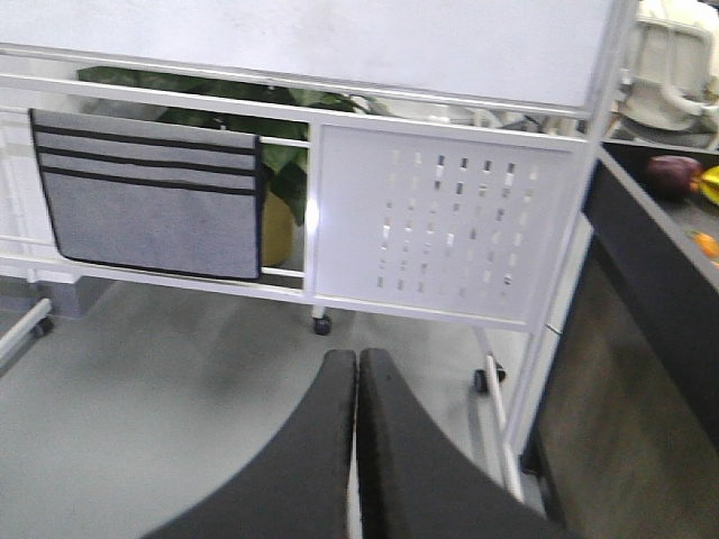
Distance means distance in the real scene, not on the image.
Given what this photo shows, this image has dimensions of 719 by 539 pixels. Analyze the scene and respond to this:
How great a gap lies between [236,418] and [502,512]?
137.3 centimetres

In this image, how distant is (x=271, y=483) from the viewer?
0.227 feet

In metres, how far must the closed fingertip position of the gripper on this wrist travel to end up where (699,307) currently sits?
0.60

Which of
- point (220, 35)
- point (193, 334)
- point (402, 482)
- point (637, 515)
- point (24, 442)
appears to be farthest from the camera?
point (193, 334)

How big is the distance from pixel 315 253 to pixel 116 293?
0.97 metres

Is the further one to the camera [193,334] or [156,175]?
[193,334]

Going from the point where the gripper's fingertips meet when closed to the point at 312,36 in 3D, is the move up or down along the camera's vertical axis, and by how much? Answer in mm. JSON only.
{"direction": "up", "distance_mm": 364}

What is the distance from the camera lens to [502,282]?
105.3cm

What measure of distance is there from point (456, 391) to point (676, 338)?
0.90 m

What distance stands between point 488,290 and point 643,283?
1.163ft

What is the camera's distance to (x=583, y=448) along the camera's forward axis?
97.4 centimetres

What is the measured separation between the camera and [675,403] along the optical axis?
710 millimetres

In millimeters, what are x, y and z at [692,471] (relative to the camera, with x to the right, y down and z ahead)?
(394, 261, 659)

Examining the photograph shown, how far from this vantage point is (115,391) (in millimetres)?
1386

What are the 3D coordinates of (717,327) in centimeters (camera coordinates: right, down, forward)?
(36.3, 7.8, 56.6)

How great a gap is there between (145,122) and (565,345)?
34.78 inches

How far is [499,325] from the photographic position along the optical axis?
1.09m

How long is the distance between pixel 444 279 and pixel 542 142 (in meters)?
0.31

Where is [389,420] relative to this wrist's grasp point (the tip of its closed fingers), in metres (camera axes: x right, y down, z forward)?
(0.005, -0.003, -0.033)

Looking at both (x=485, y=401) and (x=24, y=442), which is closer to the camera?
(x=24, y=442)

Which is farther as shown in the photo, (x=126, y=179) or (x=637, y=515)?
(x=126, y=179)

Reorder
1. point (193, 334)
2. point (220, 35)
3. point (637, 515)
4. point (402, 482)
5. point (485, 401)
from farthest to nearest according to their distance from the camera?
point (193, 334) → point (485, 401) → point (220, 35) → point (637, 515) → point (402, 482)

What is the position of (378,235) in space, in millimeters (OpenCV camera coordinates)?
(37, -28, 1031)

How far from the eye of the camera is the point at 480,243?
1.02m

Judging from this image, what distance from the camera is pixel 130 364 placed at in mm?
1475

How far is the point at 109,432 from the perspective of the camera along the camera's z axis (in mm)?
1274

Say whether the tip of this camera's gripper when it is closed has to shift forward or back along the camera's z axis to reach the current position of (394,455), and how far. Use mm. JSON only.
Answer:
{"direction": "back", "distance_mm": 43}
